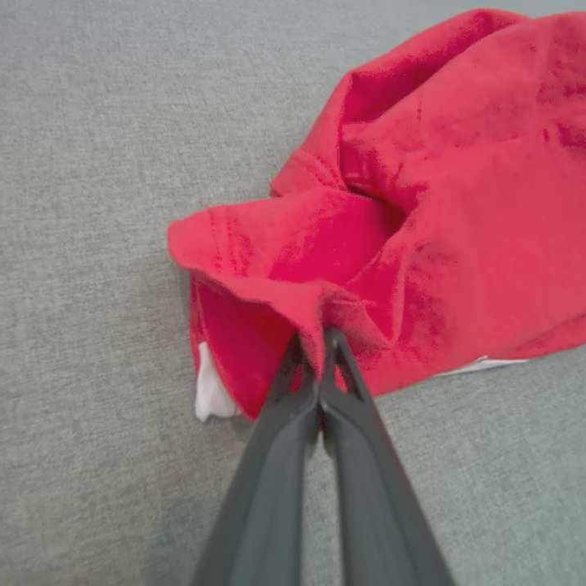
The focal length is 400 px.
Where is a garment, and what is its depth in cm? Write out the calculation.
Pixel: (506, 210)
Opposite edges: (411, 39), (493, 358)
Span in pixels = √((493 − 411)² + (358 − 39)²) = 329 px
Real span ≈ 13.2 cm
Distance = focal length × real span / span in pixels = 400 × 13.2 / 329 = 16.0 cm
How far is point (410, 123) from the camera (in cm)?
14.3
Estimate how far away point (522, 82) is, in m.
0.159
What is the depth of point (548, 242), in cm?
16.4
